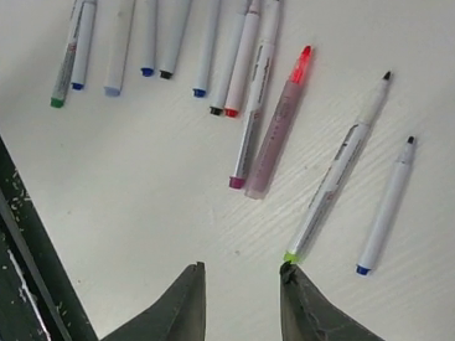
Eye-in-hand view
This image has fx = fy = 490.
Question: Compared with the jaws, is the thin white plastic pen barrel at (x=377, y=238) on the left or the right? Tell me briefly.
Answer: Measured against the claw, the thin white plastic pen barrel at (x=377, y=238) lies right.

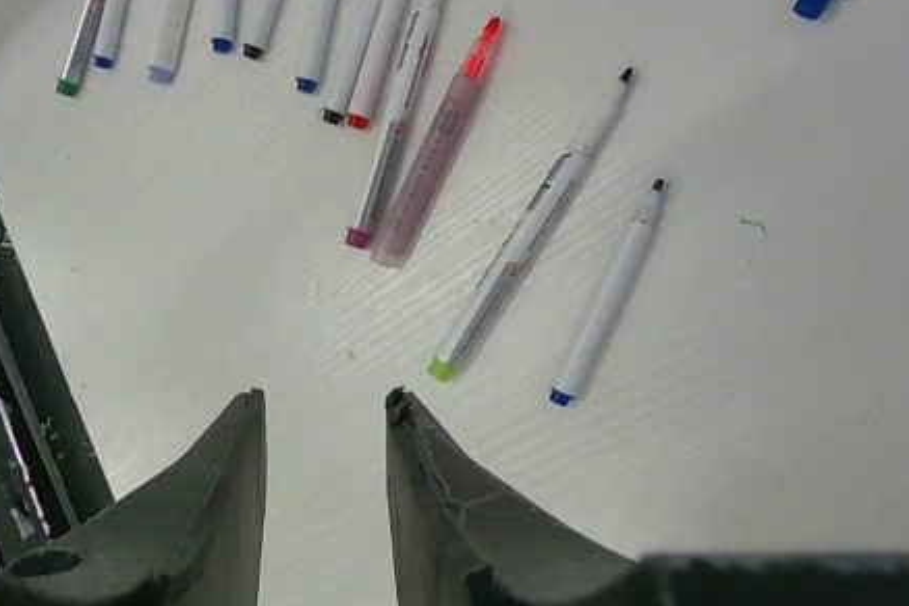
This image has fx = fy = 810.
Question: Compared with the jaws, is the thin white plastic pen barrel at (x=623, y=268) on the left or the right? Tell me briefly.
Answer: Measured against the claw, the thin white plastic pen barrel at (x=623, y=268) lies right.

